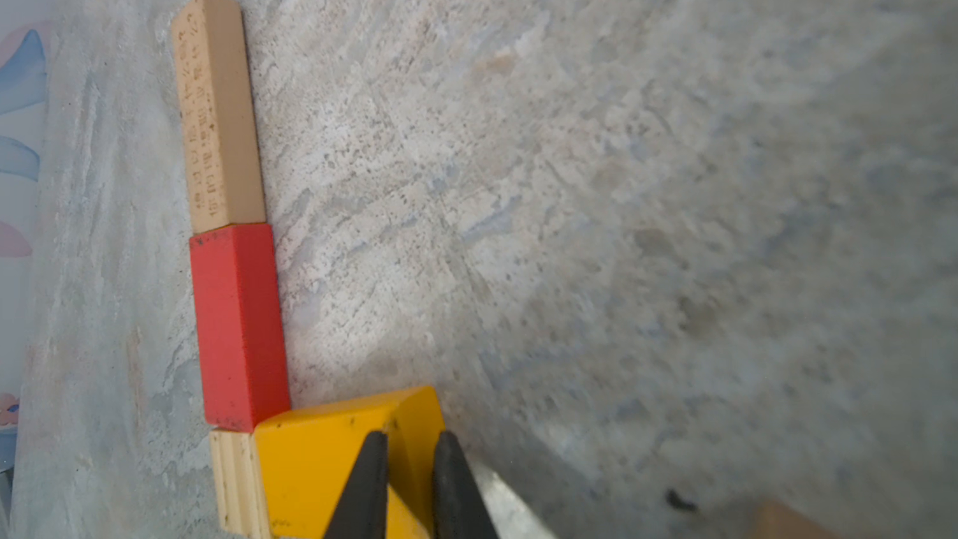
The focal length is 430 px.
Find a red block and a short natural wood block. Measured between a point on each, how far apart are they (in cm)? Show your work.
Red block: pixel (240, 334), depth ≈ 13.2 cm
Short natural wood block: pixel (206, 29), depth ≈ 14.3 cm
Difference across the image ≈ 9.3 cm
Depth difference = 14.3 - 13.2 = 1.1 cm
Straight-line distance = sqrt(difference across the image^2 + depth difference^2) = sqrt(9.3^2 + 1.1^2) = 9.4 cm
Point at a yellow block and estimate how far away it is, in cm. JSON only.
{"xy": [308, 441], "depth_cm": 11.2}
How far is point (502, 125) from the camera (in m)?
0.096
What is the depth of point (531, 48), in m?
0.092
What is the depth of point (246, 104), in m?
0.147
